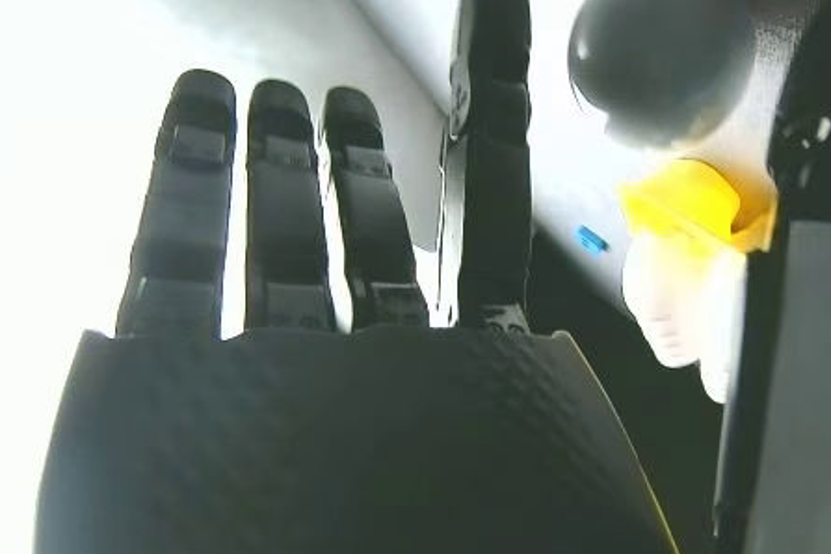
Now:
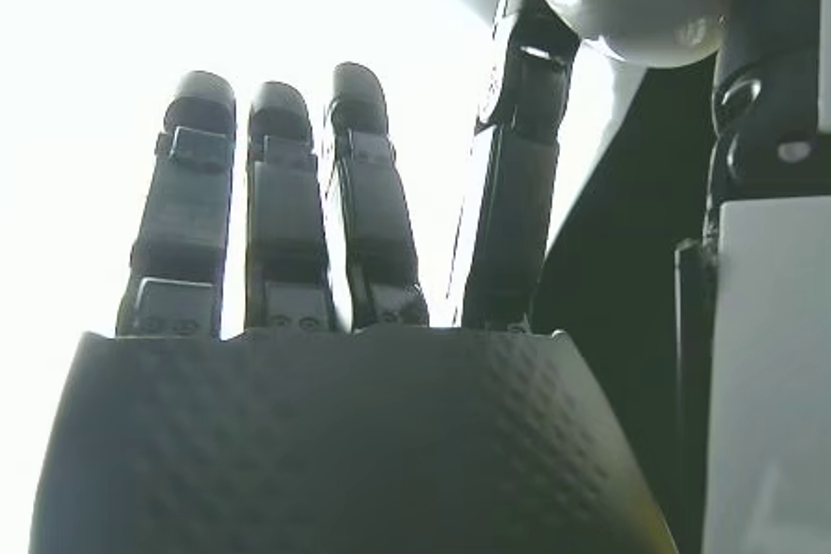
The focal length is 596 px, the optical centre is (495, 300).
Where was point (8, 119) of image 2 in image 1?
[5, 200]
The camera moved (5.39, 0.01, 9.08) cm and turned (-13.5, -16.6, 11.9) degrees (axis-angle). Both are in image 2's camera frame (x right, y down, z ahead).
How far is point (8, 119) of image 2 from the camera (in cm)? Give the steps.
Same point in image 1: (5, 200)
Lens distortion: too large to triangulate
Depth ≈ 28.8 cm
